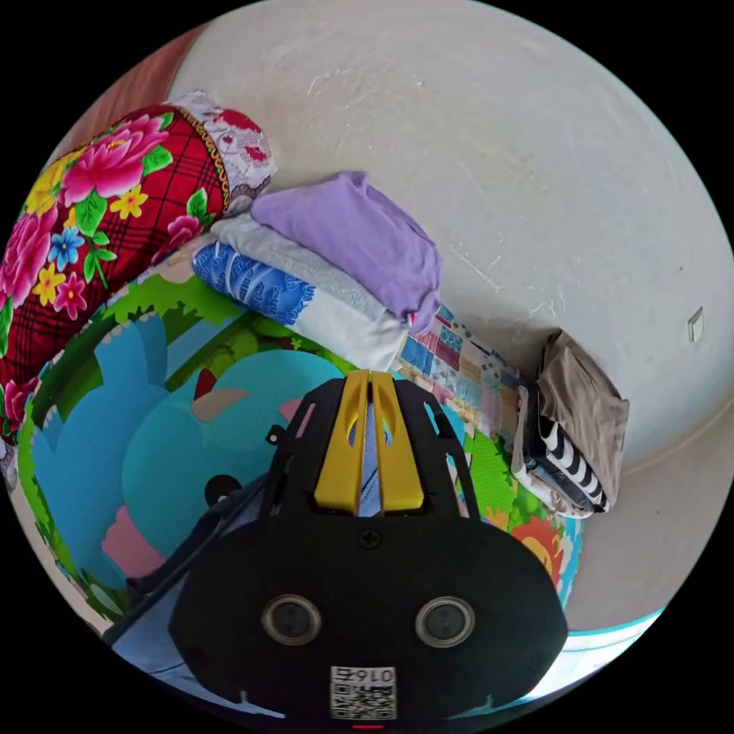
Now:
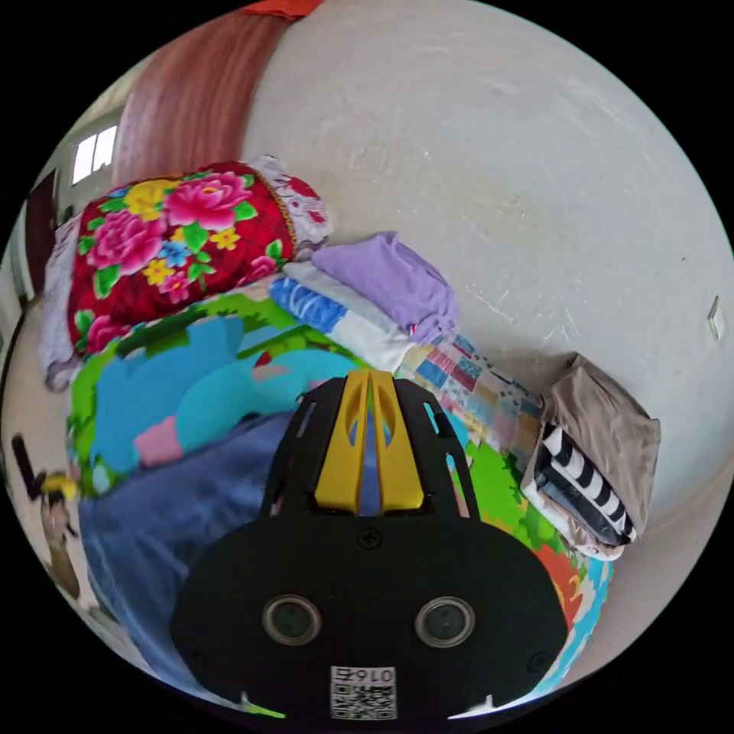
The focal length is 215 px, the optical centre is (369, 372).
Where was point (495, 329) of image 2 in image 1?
[478, 296]
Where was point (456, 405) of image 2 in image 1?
[447, 393]
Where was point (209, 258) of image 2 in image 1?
[108, 239]
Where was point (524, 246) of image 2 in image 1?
[527, 212]
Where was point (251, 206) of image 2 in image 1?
[167, 150]
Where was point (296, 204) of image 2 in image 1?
[228, 139]
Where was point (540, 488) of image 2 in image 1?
[530, 471]
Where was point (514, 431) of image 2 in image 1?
[499, 409]
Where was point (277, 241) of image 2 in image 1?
[201, 191]
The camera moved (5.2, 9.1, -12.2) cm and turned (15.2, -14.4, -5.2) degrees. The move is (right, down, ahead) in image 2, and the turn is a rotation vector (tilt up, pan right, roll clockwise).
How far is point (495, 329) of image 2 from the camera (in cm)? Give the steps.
In image 1: (478, 296)
Lens distortion: too large to triangulate
Estimated depth ≈ 58.5 cm
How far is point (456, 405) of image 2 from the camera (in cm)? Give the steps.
In image 1: (447, 393)
Lens distortion: small
With the camera's turn undone = (447, 393) rotated by (-15.2, 14.4, 5.2) degrees = (520, 473)
Parallax in y = 473 - 405 = 68 px
Pixels from centre = 473 - 372 = 101 px
Depth = (focal length × move down - pixels from centre × move ahead) / parallax = (215 × 9.1 - 101 × (-12.2)) / 68 = (1956.5 - (-1232.2)) / 68 = 3188.7 / 68 = 46.9 cm
